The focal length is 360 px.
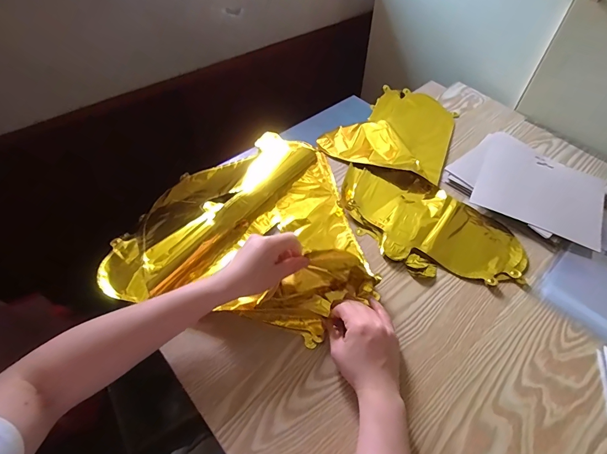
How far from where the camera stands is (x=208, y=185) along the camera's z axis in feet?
2.121

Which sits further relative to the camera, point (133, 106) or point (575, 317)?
point (133, 106)

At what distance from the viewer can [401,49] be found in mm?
1060

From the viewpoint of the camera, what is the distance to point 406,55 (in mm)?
1068

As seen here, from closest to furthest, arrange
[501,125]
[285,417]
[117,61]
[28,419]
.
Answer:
[28,419] < [285,417] < [501,125] < [117,61]

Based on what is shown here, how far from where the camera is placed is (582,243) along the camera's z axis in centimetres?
54.9

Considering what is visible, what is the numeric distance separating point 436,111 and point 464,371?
0.532 meters

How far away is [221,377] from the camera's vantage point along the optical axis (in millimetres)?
426

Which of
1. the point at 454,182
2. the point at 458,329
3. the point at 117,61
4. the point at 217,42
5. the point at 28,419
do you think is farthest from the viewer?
the point at 217,42

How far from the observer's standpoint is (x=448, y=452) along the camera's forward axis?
386 millimetres

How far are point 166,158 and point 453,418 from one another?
3.515 ft

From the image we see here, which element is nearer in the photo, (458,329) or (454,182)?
(458,329)

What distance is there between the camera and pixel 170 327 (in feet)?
1.306

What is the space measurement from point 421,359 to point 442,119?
1.645ft

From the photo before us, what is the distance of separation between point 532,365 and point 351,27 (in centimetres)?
106.5

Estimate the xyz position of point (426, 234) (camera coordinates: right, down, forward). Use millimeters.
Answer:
(189, 12, 552)

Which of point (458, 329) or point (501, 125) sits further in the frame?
point (501, 125)

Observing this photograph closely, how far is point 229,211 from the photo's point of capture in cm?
54.3

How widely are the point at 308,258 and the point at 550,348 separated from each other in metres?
0.327

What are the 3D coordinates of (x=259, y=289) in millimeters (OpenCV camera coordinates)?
(-53, 76, 436)

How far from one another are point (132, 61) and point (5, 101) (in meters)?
0.316

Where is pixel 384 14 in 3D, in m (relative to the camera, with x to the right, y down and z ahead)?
(0.228, -0.597, 1.009)

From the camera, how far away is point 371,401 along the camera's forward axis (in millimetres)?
372
